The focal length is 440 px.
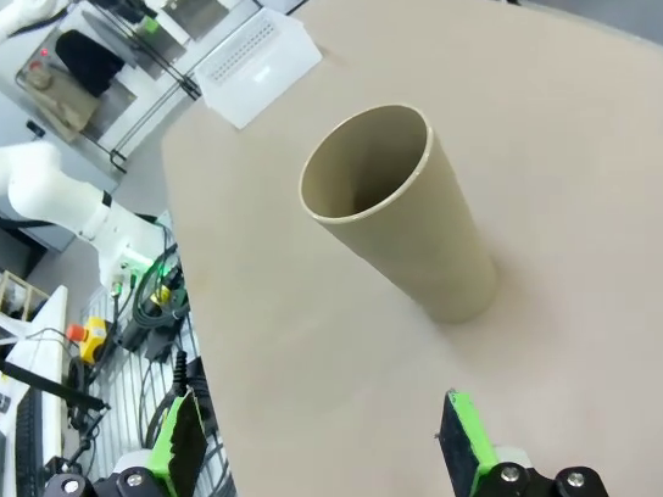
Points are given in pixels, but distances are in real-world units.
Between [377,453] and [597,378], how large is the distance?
0.554 ft

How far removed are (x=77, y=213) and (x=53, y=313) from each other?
47.5 centimetres

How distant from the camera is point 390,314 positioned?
1.213 feet

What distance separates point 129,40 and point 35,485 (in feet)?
11.995

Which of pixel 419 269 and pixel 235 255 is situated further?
pixel 235 255

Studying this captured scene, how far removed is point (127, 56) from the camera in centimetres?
333.9

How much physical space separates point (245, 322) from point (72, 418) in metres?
0.660

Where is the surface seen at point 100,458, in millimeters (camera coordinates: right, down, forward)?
(-449, 407, 712)

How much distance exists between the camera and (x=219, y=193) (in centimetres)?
65.2

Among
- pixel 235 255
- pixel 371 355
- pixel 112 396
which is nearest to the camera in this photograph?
pixel 371 355

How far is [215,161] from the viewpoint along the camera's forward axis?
72.6 cm

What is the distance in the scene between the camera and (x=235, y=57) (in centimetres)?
88.1

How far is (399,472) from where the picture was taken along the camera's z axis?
29.0cm

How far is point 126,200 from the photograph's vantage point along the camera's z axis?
133.01 inches

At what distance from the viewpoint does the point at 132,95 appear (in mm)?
3609

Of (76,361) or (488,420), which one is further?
(76,361)

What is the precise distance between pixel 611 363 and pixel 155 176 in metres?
3.432

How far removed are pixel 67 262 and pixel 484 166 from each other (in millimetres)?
4111

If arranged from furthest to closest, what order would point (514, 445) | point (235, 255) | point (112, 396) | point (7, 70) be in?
point (7, 70) → point (112, 396) → point (235, 255) → point (514, 445)

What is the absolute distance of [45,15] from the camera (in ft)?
2.250

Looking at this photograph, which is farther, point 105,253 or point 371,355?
point 105,253

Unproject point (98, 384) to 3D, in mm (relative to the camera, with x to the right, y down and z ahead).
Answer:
(-516, 298, 853)

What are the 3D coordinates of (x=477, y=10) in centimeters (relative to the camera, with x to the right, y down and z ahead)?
(20.5, -33.5, 53.8)
